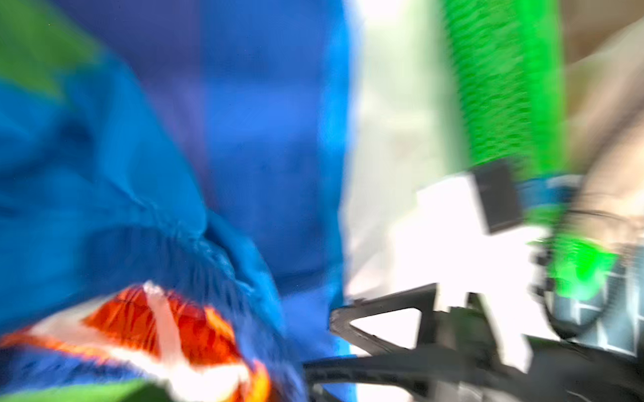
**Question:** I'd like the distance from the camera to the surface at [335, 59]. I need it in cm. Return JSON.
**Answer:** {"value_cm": 22}

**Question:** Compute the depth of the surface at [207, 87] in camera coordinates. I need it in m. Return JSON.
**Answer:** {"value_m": 0.18}

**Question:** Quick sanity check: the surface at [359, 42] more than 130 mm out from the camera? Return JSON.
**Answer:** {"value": true}

